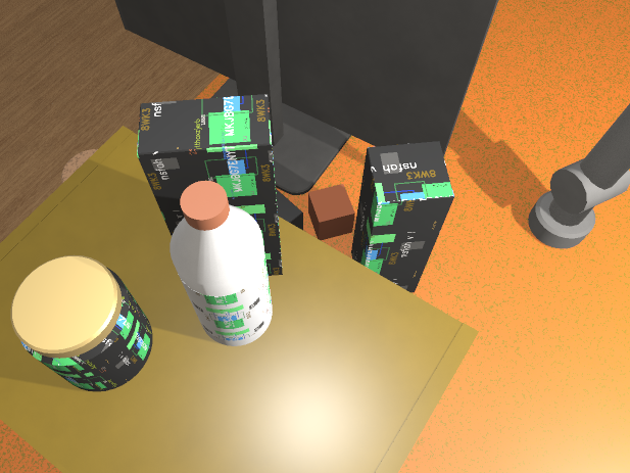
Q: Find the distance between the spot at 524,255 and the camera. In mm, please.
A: 743 millimeters.
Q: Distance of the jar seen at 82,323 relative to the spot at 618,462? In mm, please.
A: 576 millimeters.
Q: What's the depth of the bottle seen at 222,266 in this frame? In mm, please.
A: 377 millimeters.
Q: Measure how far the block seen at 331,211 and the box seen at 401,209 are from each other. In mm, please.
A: 190 millimeters.
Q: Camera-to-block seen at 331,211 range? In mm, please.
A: 716 millimeters.
